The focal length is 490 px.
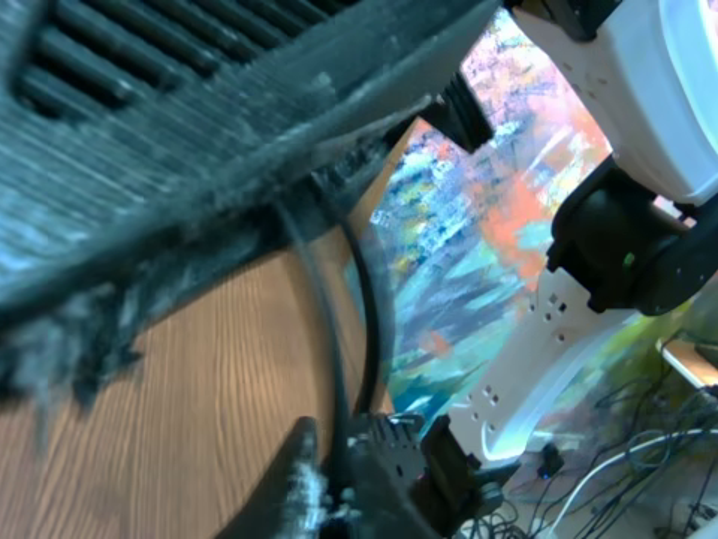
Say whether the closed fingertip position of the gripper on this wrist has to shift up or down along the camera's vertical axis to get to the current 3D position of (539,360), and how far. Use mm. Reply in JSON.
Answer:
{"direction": "down", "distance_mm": 37}

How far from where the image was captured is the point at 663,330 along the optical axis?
4.708 feet

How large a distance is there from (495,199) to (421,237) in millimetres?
176

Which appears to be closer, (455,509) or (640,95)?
(640,95)

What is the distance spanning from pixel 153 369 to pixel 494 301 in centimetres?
87.2

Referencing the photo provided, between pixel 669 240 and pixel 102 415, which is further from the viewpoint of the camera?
pixel 102 415

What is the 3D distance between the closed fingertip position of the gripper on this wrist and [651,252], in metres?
0.297

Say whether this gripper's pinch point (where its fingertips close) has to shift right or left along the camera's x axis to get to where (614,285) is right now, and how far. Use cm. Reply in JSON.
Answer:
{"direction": "right", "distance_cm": 17.7}

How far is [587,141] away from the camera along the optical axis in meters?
1.016

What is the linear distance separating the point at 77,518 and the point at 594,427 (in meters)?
1.632

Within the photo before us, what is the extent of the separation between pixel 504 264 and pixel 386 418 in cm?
62.2

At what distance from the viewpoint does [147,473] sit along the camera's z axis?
483mm

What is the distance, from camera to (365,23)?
62mm

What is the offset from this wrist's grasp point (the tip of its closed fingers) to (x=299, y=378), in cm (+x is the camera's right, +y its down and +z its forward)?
(-8.0, 12.1, 59.6)

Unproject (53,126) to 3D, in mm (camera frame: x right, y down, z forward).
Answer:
(-26, -12, 40)

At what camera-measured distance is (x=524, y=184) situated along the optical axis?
104.0cm

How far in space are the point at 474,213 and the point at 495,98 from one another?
244 mm

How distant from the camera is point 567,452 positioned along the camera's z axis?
168.5cm

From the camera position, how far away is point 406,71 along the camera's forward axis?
0.220 ft

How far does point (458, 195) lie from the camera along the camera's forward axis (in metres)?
1.012

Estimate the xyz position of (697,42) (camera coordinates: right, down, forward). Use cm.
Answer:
(16.6, -11.1, 24.4)

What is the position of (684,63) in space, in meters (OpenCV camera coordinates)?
(0.161, -0.102, 0.246)

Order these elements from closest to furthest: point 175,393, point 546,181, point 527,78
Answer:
point 175,393 < point 527,78 < point 546,181

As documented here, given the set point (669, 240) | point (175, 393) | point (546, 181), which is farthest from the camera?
point (546, 181)

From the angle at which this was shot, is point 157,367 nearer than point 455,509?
No

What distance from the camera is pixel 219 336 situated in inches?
27.30

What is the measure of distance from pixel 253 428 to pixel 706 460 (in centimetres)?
127.8
